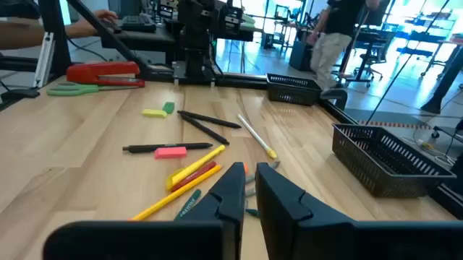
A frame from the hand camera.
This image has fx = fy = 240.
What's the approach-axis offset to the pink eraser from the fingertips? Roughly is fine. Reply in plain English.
The pink eraser is 24cm ahead.

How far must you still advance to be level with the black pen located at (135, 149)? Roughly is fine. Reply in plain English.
Around 24cm forward.

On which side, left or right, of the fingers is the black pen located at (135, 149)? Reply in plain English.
Left for the black pen located at (135, 149).

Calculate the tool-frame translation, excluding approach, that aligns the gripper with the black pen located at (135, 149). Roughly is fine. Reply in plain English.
Move the gripper 16cm left and 10cm down.

